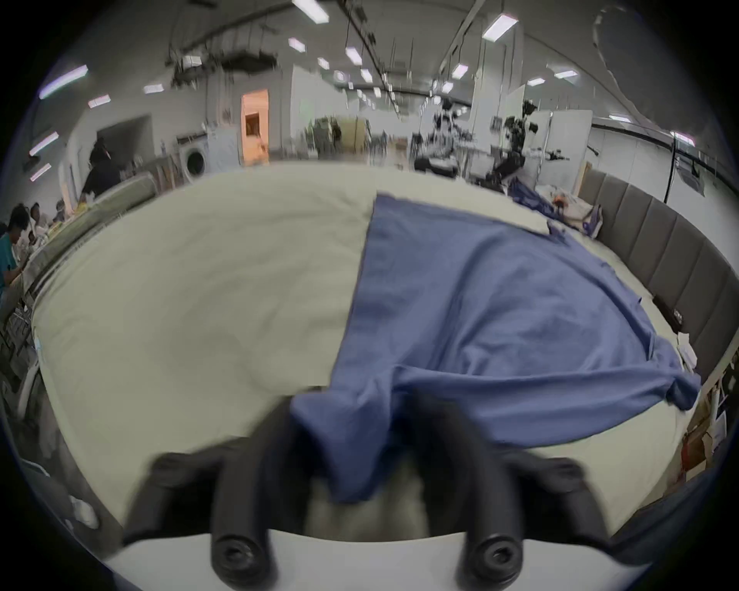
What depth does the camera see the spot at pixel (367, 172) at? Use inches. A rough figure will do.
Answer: Approximately 28 in
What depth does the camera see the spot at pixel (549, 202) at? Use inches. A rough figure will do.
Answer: Approximately 28 in
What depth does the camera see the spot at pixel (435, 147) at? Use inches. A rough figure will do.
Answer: Approximately 127 in
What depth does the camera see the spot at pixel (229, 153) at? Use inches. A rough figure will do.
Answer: Approximately 78 in
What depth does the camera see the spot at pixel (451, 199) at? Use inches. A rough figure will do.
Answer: Approximately 20 in
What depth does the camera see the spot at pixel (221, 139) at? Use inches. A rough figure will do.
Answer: Approximately 69 in
